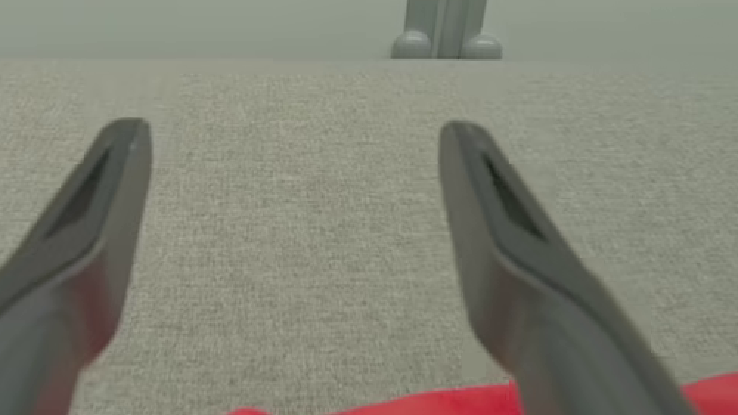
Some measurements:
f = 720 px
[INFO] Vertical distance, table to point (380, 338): 0 centimeters
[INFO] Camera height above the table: 18 centimeters
